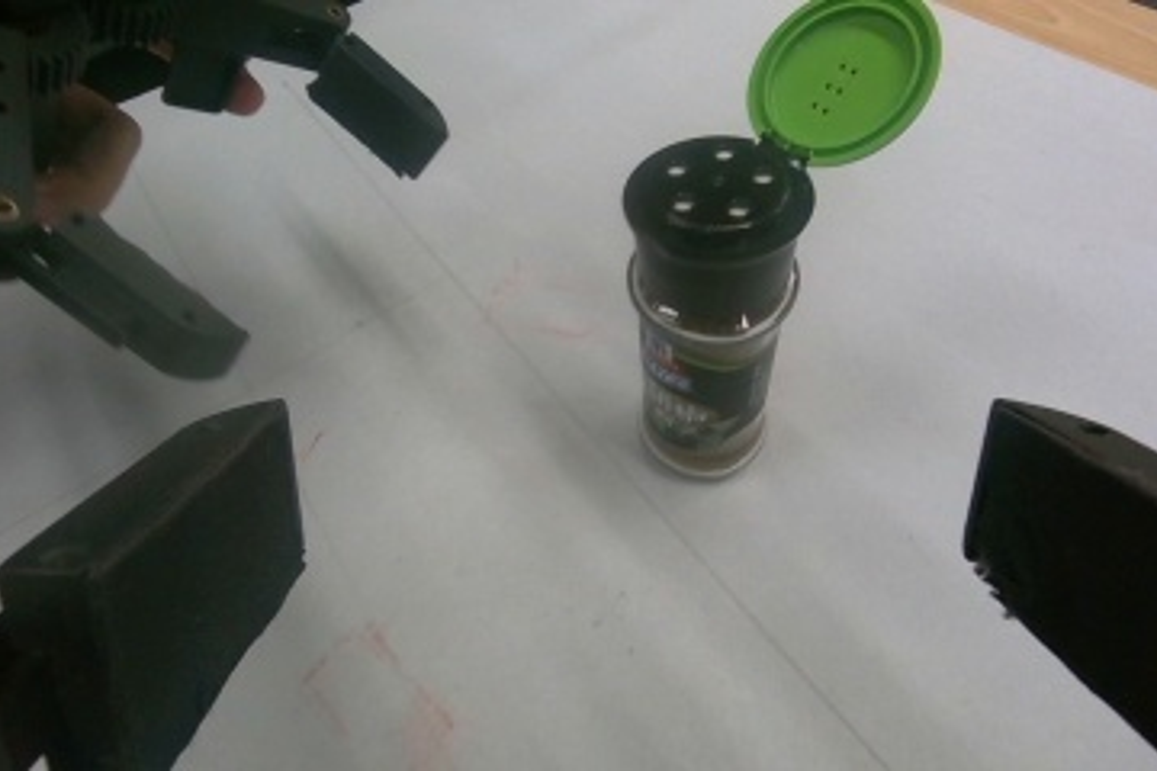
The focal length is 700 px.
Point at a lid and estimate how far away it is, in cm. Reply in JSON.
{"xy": [846, 72], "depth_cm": 15.5}
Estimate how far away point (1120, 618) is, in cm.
7.1
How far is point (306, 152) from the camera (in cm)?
35.0
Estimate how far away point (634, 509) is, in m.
0.225
